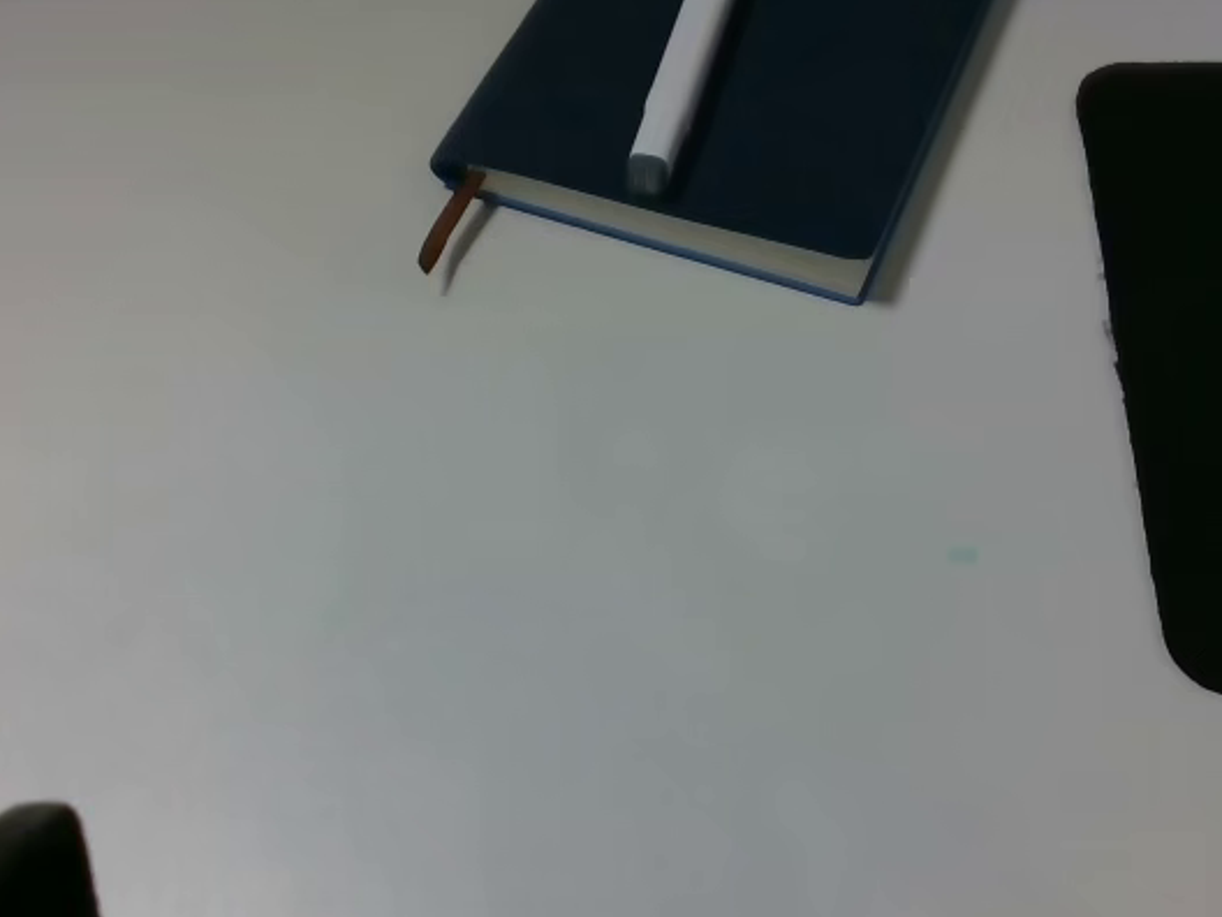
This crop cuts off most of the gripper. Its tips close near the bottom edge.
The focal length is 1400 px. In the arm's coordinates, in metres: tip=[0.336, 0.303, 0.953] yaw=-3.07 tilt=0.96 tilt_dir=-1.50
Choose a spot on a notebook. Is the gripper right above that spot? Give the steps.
Notebook: at (832, 79)
Going straight down, the gripper lands: below the picture
Gap right in the picture ≈ 0.069 m
Gap up in the picture ≈ 0.352 m
Picture right, in the arm's axes = (cos(yaw), sin(yaw)) = (cos(-3.07), sin(-3.07)) = (-0.997, -0.072)
Picture up, in the arm's axes = (-sin(yaw), cos(yaw)) = (0.072, -0.997)
Move = gap right × picture right + gap up × picture up = 0.069 × (-0.997, -0.072) + 0.352 × (0.072, -0.997) = (-0.043, -0.356) m
New position = tip + move = (0.336, 0.303) + (-0.043, -0.356) = (0.293, -0.053) m
Distance to move = √((-0.043)² + (-0.356)²) = 0.359 m
Lined up (within 0.02 m)? 0.359 ≥ 0.02, so no
